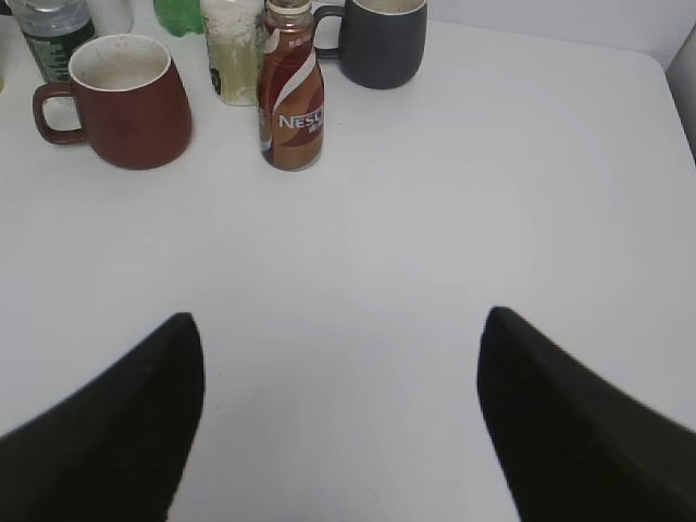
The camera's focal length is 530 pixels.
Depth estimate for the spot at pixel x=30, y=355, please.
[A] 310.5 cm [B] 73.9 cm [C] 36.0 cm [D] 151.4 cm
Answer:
[C] 36.0 cm
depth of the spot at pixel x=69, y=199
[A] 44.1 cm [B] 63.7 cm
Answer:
[A] 44.1 cm
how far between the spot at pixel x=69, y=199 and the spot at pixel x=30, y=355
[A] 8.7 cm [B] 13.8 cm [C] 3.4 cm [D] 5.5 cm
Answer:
[B] 13.8 cm
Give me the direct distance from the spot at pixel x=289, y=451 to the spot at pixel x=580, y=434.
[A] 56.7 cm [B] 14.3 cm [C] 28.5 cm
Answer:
[C] 28.5 cm
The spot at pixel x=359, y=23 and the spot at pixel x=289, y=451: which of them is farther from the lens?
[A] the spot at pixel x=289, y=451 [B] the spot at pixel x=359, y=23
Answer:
[B] the spot at pixel x=359, y=23
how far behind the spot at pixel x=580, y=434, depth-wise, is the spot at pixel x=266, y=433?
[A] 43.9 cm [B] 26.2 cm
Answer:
[B] 26.2 cm
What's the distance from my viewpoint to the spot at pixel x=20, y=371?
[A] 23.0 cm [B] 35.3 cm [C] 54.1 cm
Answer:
[B] 35.3 cm
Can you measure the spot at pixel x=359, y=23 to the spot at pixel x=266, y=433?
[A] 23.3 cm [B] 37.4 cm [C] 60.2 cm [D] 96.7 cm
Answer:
[B] 37.4 cm
